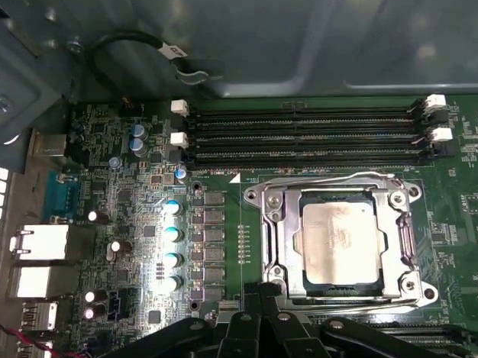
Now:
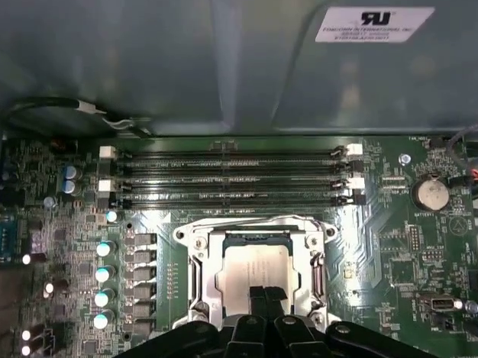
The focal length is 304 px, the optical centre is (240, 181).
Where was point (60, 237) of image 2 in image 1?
[124, 198]
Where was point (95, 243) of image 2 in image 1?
[160, 205]
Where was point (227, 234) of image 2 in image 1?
[302, 193]
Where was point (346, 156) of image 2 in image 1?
[426, 109]
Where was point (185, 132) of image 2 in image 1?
[253, 93]
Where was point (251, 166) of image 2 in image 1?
[324, 124]
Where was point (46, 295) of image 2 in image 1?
[109, 258]
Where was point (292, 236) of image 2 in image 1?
[374, 194]
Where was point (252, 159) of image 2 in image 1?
[324, 117]
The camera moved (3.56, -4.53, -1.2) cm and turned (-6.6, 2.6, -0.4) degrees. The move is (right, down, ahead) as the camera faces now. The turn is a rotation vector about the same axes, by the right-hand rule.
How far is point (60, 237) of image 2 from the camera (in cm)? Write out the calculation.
In image 1: (124, 198)
Lens distortion: small
With the camera's turn undone = (124, 198) rotated by (6.6, -2.6, 0.4) degrees = (108, 162)
Shift in y = 162 - 237 = -75 px
Pixels from centre = 162 - 181 = -19 px
Depth = (focal length · move down - pixels from centre · move ahead) / shift = (304 · (-4.53) - (-19) · (-1.2)) / (-75) = (-1377.12 - 22.8) / (-75) = -1399.92 / (-75) = 18.7 cm
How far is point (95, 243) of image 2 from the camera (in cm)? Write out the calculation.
In image 1: (160, 205)
Lens distortion: small
With the camera's turn undone = (160, 205) rotated by (6.6, -2.6, 0.4) degrees = (145, 169)
Shift in y = 169 - 243 = -74 px
Pixels from centre = 169 - 181 = -12 px
Depth = (focal length · move down - pixels from centre · move ahead) / shift = (304 · (-4.53) - (-12) · (-1.2)) / (-74) = (-1377.12 - 14.4) / (-74) = -1391.52 / (-74) = 18.8 cm
